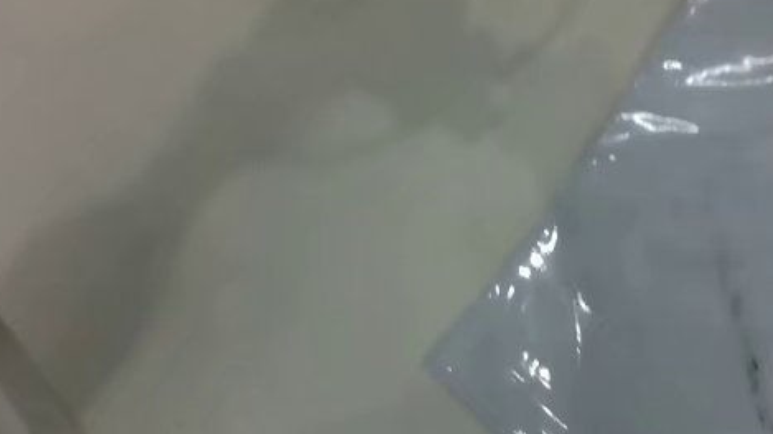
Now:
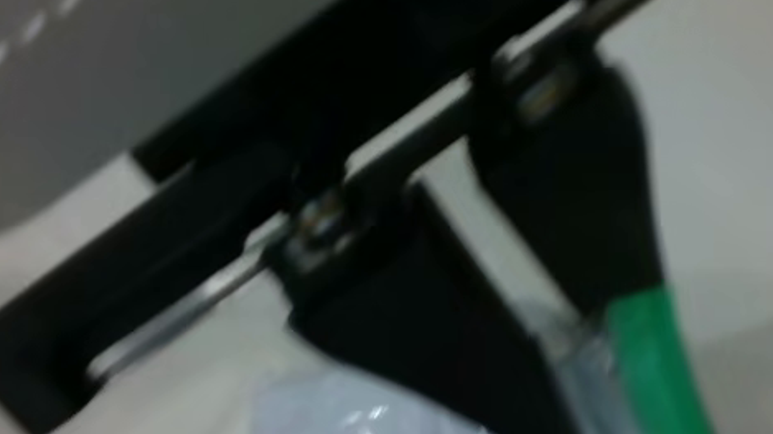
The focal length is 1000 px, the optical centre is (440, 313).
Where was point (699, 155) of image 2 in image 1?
out of view
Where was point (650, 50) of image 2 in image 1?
out of view
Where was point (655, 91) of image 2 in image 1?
out of view
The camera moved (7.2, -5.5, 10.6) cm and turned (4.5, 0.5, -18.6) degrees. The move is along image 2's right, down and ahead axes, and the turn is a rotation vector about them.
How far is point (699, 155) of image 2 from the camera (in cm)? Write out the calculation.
In image 1: out of view, so can't triangulate
Depth by eye ≈ 32.1 cm
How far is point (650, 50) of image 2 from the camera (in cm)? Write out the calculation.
In image 1: out of view, so can't triangulate
Depth by eye ≈ 34.9 cm
